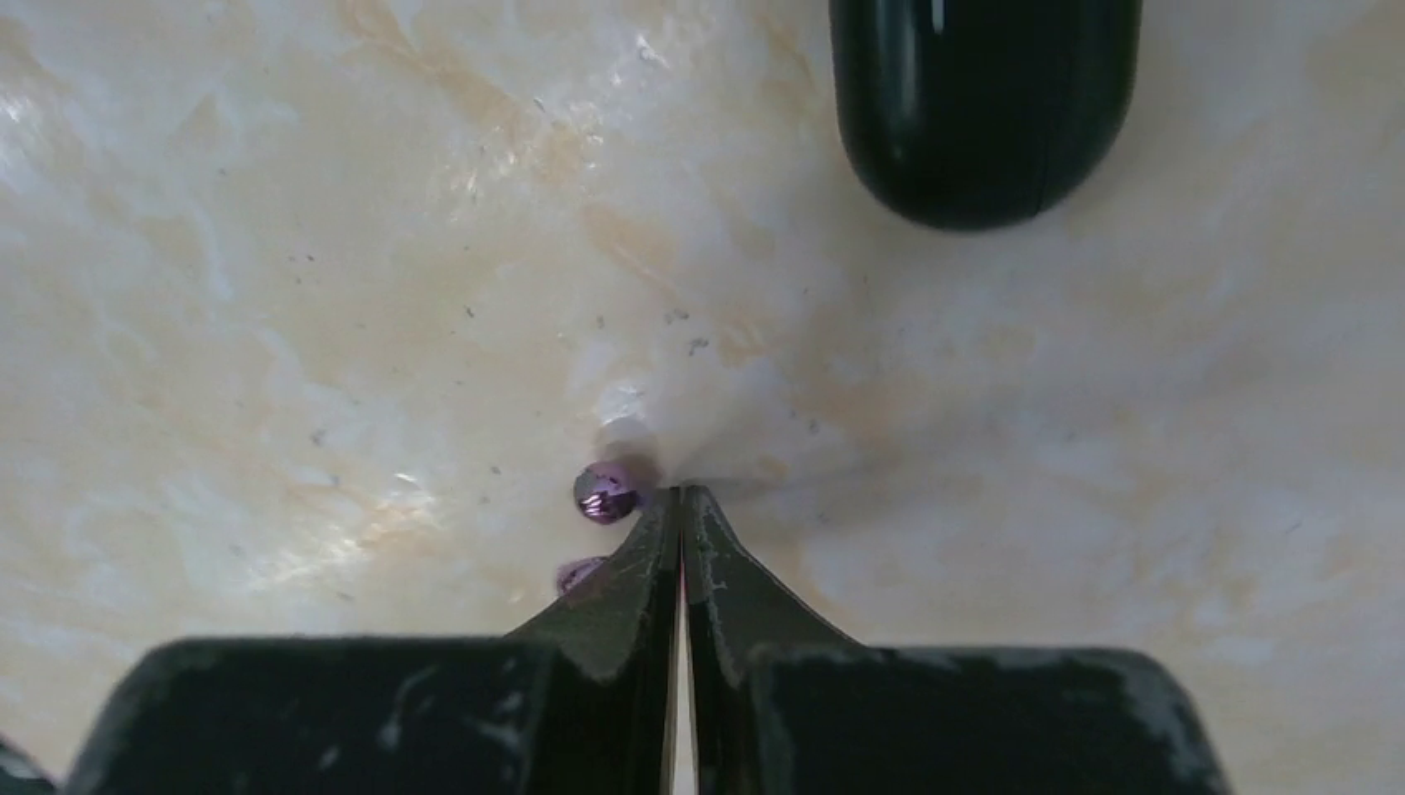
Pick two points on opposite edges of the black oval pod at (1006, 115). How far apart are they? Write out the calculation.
Actual size ≈ 3.8 cm
Edges: (839, 115), (1124, 115)
Apparent size = 1124 − 839 = 285 px
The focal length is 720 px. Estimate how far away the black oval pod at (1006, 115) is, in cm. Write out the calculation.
Distance from the camera = focal length × actual size / apparent size = 720 × 3.8 / 285 = 9.6 cm
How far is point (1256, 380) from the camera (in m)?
0.129
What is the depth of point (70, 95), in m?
0.130
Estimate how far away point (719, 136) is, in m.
0.121
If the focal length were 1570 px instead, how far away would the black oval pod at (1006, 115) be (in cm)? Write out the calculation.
Distance from the camera = focal length × actual size / apparent size = 1570 × 3.8 / 285 = 20.9 cm
